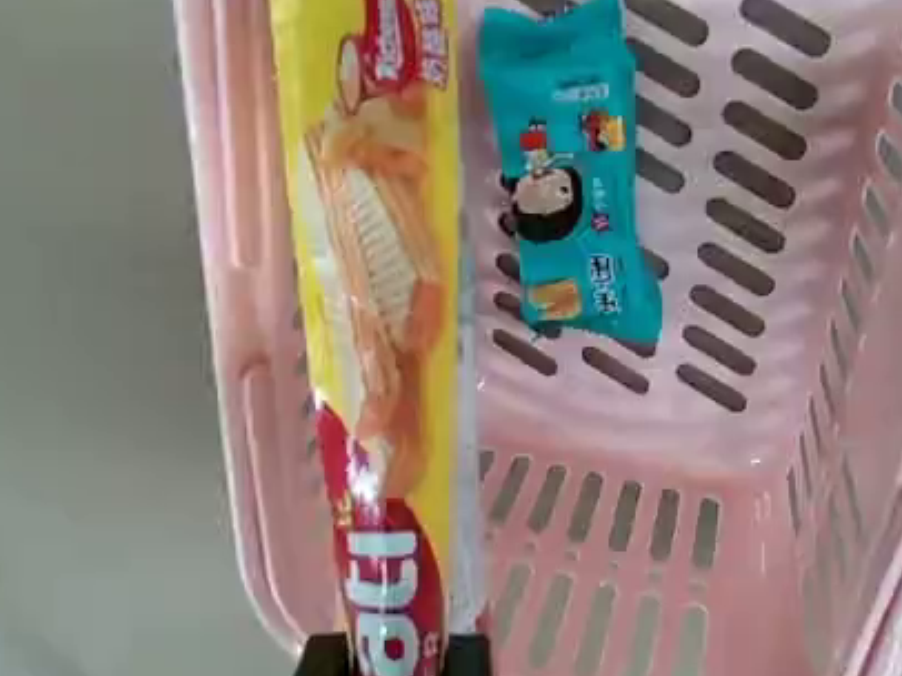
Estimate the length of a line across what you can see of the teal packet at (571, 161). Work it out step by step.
Actual size ≈ 11.6 cm
Edge pixels: (550, 18), (597, 333)
Apparent size = √((597 − 550)² + (333 − 18)²) = 318 px
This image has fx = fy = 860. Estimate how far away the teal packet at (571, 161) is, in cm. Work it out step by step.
Depth = focal length × actual size ÷ apparent size = 860 × 11.6 ÷ 318 = 31.4 cm
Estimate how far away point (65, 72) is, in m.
0.400
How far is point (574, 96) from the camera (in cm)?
30.0
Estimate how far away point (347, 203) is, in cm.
11.0
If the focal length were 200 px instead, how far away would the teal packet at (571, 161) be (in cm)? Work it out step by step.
Depth = focal length × actual size ÷ apparent size = 200 × 11.6 ÷ 318 = 7.3 cm
